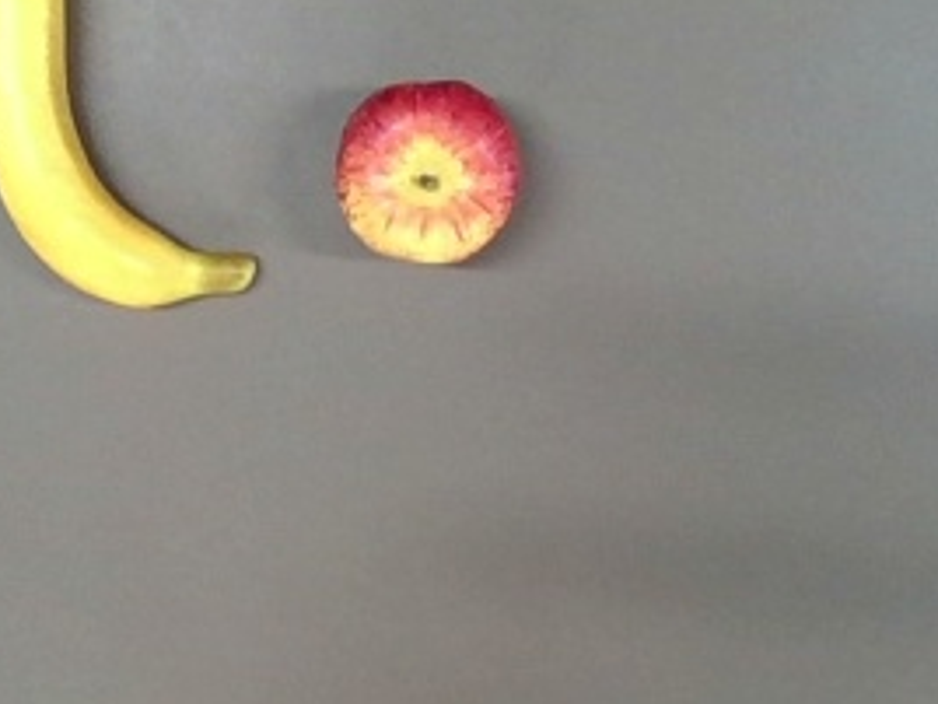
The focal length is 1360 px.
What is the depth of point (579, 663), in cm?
63.5
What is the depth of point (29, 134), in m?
0.553
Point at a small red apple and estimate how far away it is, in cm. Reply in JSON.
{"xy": [432, 152], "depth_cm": 52.4}
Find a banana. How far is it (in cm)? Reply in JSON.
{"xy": [75, 222], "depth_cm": 56.2}
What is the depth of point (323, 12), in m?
0.574
